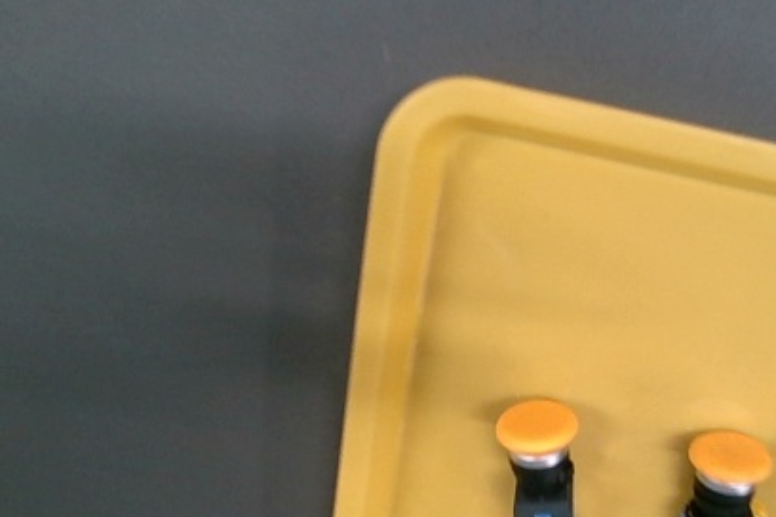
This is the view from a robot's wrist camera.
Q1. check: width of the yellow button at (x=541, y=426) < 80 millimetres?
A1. Yes.

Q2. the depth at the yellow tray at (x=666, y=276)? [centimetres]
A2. 34.5 centimetres.

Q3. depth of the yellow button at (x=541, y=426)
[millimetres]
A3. 352 millimetres.

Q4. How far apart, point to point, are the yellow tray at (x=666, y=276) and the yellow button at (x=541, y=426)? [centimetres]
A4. 9.2 centimetres.

